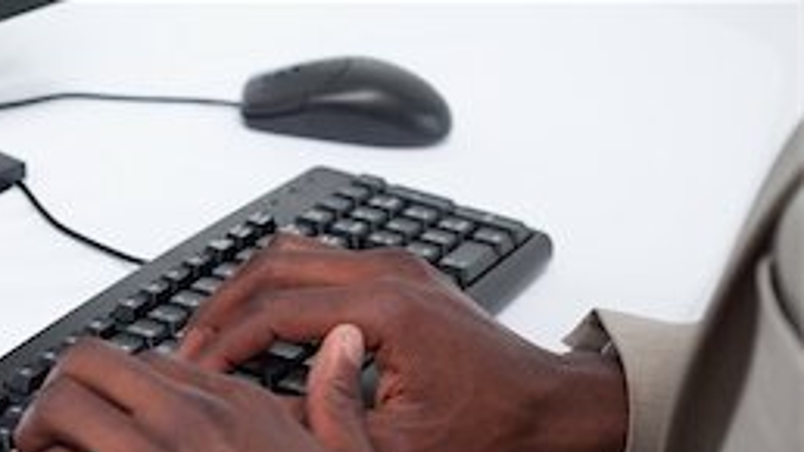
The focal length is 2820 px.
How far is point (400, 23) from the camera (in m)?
1.840
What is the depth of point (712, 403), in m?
1.191
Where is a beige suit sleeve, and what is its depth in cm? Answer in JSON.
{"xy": [646, 409], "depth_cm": 130.8}
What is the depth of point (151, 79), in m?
1.691
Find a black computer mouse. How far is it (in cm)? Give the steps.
Location: (347, 104)
Edges: (244, 95), (450, 113)
Apparent size = sqrt((450 - 244)^2 + (113 - 95)^2) = 207 px
Physical size ≈ 11.8 cm
Distance from the camera = focal length * physical size / apparent size = 2820 * 11.8 / 207 = 160.8 cm
